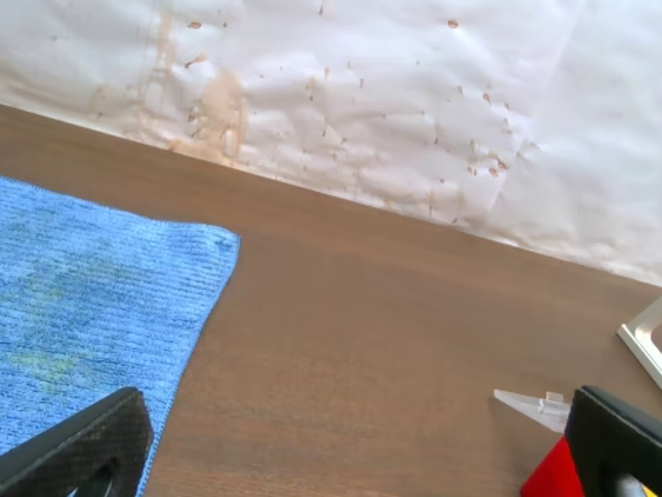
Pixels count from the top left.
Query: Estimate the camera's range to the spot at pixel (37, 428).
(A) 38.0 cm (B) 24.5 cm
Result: B
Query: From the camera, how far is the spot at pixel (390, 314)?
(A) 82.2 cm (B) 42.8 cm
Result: B
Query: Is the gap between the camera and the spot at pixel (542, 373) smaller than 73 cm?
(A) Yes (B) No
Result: A
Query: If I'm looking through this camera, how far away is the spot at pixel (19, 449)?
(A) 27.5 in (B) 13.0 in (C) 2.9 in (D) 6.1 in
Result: C
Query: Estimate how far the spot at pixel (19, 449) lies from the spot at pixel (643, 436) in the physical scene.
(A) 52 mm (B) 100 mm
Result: B
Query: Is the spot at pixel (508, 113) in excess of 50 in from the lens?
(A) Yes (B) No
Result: B
